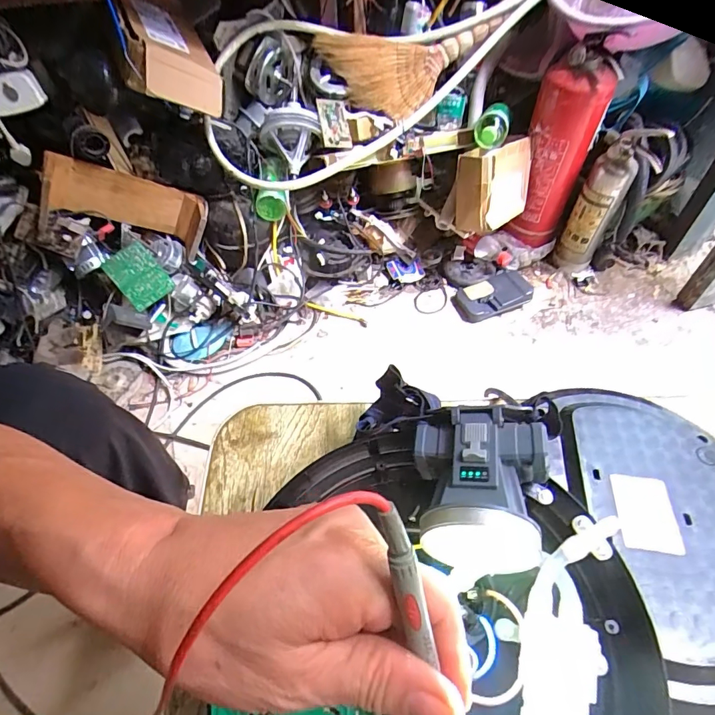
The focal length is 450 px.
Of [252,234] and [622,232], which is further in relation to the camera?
[622,232]

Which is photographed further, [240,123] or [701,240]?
[701,240]

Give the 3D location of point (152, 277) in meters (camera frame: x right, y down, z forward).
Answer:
(-0.436, -0.170, 0.945)

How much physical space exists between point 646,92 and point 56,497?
131.0cm

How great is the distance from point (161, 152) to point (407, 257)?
60.5cm

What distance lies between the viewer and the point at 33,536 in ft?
0.574

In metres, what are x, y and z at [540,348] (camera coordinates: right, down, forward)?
(0.422, -0.021, 1.028)

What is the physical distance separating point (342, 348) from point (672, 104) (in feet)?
3.166

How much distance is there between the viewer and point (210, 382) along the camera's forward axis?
3.128ft

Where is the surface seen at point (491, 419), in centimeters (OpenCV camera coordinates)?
(7.4, 3.4, 24.4)

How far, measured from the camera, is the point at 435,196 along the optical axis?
1099mm

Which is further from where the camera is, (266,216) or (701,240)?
(701,240)

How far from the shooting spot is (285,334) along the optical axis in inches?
40.83

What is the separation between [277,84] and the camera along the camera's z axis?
996 mm

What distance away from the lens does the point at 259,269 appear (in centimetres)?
105.6

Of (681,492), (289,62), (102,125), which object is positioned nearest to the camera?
(681,492)

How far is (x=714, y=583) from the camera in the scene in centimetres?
26.9

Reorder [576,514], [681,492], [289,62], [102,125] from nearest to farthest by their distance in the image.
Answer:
[576,514] → [681,492] → [102,125] → [289,62]

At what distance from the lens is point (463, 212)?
0.994 meters

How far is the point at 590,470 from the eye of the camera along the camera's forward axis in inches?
12.38

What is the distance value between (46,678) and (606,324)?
1249mm

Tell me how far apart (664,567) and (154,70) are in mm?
974

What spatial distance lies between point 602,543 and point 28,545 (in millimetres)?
273
